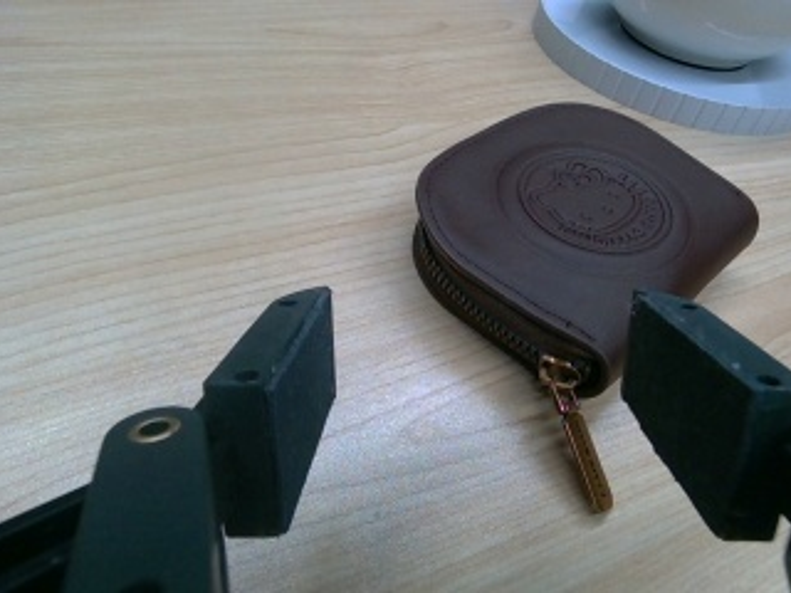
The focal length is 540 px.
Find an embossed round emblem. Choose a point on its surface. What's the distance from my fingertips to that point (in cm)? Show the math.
Where the fingertips would meet: pixel (476, 332), depth: about 11.4 cm
Embossed round emblem: pixel (592, 203), depth: about 16.7 cm
Ahead = object depth - fingertip depth = 16.7 - 11.4 = 5.3 cm
Right of the fingertips: about 4.1 cm
Down from the fingertips: about -3.7 cm
Straight-line distance = sqrt(ahead^2 + right^2 + down^2) = sqrt(5.3^2 + 4.1^2 + (-3.7)^2) = 7.7 cm
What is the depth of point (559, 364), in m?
0.138
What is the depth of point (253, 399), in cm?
6.9
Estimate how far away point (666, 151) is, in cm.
19.1
